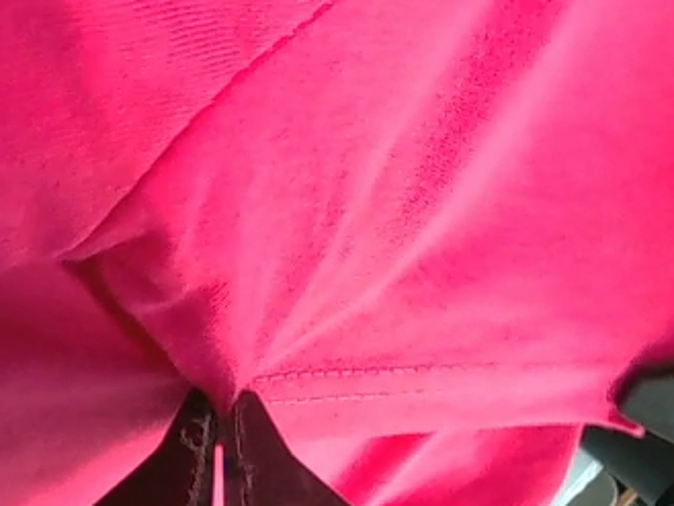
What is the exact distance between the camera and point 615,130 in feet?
0.59

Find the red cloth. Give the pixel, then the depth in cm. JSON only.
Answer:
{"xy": [261, 148], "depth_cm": 11.7}

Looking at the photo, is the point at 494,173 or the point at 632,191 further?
the point at 632,191

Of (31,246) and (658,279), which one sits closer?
(31,246)

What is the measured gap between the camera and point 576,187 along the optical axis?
0.18 m

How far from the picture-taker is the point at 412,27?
0.13 metres

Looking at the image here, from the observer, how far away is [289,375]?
0.15 metres

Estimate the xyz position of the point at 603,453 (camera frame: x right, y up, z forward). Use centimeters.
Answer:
(12.3, -9.4, 38.4)

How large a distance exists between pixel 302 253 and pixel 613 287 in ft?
0.30

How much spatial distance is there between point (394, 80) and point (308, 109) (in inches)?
0.69

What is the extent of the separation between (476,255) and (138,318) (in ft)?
0.26

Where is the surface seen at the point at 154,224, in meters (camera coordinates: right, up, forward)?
(-0.025, 0.004, 0.108)

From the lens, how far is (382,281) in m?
0.16

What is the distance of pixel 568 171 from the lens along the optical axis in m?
0.18

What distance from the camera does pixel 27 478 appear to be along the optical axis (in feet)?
0.39

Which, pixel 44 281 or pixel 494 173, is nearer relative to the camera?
pixel 44 281

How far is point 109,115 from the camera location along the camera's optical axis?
3.74 inches
